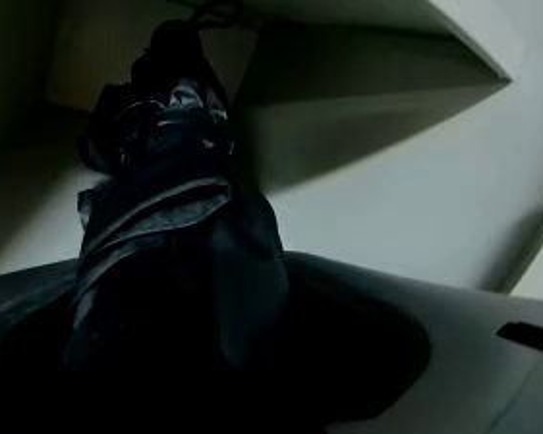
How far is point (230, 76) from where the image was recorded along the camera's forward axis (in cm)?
42.0

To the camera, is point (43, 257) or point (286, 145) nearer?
point (43, 257)

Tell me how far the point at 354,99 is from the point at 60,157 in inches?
11.74

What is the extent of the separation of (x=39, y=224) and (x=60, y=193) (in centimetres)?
4.8

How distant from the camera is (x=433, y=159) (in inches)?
7.50

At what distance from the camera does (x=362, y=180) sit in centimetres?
24.1

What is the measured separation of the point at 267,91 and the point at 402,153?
0.221 m

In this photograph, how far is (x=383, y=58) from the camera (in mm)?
218

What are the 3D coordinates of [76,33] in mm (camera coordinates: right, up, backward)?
(-258, 239, -277)

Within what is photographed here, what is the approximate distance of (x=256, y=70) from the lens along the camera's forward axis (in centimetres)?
39.8

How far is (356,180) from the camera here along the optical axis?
0.806ft

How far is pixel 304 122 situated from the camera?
0.305m

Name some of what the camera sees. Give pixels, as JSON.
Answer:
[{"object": "black folded umbrella", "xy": [172, 211]}]

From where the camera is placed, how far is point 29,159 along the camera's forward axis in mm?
217

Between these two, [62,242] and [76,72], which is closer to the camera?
[62,242]

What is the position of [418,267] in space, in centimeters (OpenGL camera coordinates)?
(9.4, -3.5, -19.7)

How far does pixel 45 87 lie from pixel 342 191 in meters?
0.407
